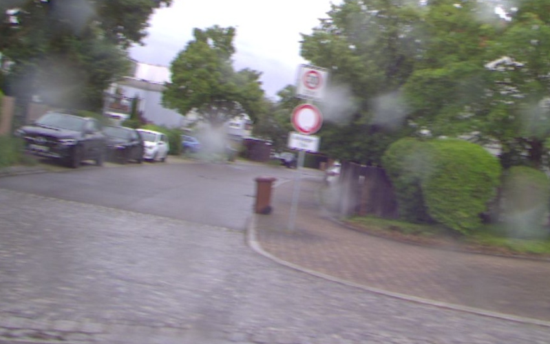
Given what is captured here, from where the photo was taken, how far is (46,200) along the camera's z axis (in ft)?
41.2

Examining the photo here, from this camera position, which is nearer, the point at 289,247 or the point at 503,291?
the point at 503,291

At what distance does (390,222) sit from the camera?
15647 mm

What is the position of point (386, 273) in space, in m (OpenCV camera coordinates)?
(1.67, 1.46, 9.42)

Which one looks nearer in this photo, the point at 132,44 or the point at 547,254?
the point at 547,254

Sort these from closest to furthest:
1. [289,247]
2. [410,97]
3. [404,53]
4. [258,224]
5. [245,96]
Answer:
[289,247] → [258,224] → [410,97] → [404,53] → [245,96]

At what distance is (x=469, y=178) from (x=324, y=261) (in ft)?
16.8

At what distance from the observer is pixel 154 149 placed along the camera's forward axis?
104ft

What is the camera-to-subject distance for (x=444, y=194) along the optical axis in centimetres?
1410

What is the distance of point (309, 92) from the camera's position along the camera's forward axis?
13.2 meters

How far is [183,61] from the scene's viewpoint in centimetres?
4731

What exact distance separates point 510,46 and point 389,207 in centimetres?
535

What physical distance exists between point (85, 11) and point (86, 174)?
5332mm

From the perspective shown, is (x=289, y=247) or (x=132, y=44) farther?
(x=132, y=44)

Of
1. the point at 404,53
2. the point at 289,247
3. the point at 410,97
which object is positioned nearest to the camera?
the point at 289,247

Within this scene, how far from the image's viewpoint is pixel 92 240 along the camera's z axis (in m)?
8.99

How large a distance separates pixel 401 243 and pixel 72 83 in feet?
74.6

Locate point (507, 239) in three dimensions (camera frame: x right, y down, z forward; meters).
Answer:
(5.30, 1.49, 13.97)

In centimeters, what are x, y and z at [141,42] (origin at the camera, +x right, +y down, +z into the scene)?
(-335, -319, 1684)

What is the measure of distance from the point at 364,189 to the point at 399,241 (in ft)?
11.2

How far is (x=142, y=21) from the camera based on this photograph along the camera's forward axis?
1452 centimetres

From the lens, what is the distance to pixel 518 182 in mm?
13814

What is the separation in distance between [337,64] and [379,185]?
5253 mm
